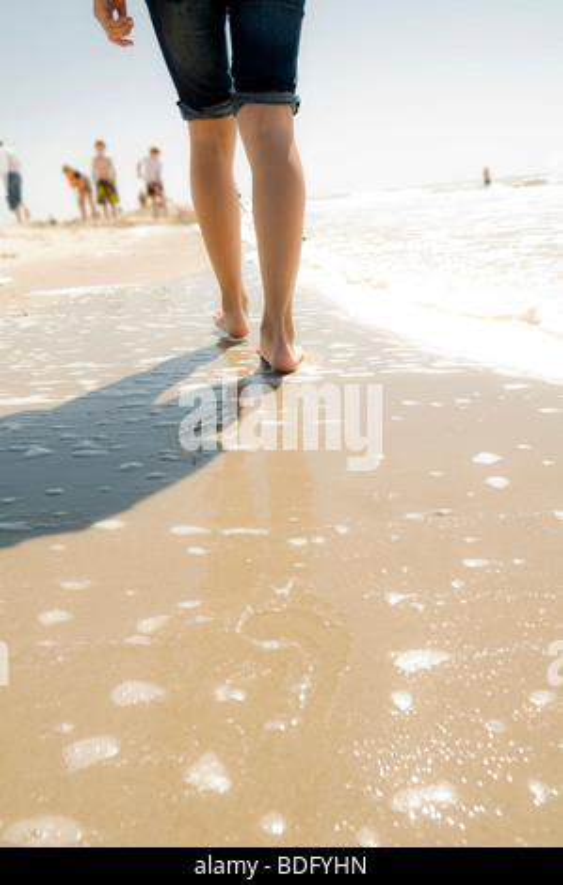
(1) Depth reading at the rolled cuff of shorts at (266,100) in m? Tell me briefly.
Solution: The camera is 2.92 meters from the rolled cuff of shorts at (266,100).
